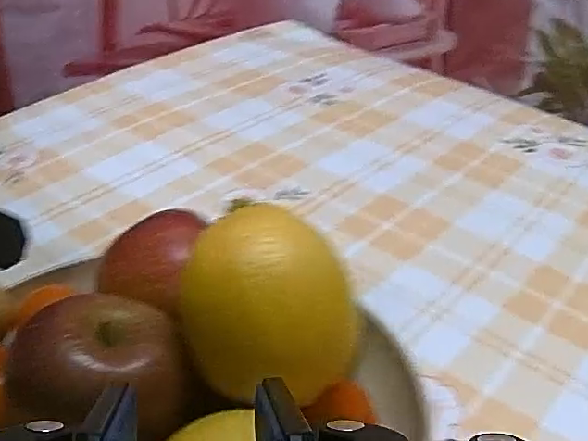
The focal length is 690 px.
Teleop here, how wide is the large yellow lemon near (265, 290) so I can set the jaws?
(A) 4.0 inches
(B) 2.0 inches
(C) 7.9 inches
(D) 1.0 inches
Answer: B
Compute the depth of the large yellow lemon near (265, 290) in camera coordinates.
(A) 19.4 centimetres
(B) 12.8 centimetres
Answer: A
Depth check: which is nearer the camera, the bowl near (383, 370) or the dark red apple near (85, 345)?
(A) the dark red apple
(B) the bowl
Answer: A
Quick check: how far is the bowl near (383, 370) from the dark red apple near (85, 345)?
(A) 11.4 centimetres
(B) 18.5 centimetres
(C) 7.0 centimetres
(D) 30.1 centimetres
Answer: A
